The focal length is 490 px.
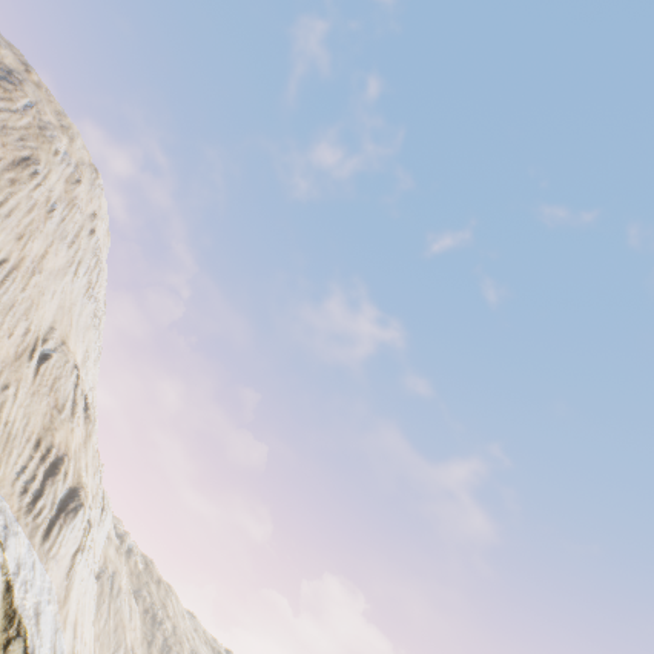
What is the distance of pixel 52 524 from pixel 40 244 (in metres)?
30.7

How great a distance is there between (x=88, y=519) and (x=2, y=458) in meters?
12.2

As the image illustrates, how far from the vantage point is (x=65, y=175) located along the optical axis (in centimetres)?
6498

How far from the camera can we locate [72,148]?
72166 millimetres

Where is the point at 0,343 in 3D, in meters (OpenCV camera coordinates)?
(-28.98, 1.39, 43.54)

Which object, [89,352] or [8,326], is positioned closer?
[8,326]

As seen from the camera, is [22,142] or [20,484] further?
[22,142]

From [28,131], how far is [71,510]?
144 ft

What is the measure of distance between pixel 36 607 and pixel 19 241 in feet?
138

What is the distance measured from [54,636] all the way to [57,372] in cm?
3815

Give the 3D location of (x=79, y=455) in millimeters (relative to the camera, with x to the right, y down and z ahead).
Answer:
(-25760, 13083, 50702)

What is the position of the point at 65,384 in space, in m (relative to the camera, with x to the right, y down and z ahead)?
(-28.34, 6.11, 52.85)

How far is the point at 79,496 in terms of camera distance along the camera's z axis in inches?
1791

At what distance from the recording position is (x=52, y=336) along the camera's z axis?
2147 inches

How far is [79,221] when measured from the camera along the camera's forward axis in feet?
223

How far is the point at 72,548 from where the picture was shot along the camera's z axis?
4269cm

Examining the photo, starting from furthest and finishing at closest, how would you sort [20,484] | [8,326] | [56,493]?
[8,326]
[56,493]
[20,484]

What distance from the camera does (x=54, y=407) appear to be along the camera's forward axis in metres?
49.5

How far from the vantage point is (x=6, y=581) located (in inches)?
680

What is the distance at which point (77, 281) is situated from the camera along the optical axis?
66.1m

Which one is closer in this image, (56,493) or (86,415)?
(56,493)

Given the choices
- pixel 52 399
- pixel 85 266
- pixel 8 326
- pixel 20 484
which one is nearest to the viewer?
pixel 20 484

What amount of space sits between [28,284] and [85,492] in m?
21.6
